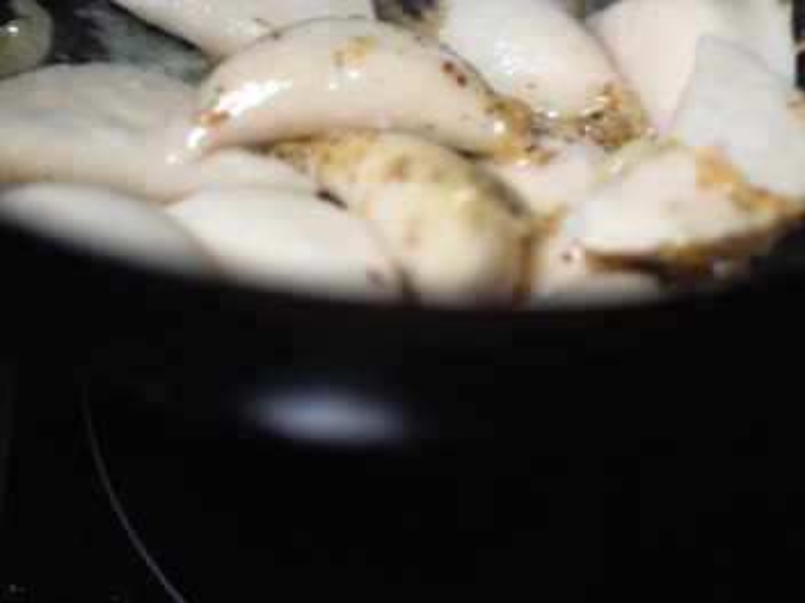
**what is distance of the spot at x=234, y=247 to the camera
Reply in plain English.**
36.7 centimeters or so.

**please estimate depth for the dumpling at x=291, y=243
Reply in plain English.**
Around 36.7 centimeters.

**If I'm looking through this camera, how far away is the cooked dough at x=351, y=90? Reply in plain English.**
The camera is 40.5 centimeters from the cooked dough at x=351, y=90.

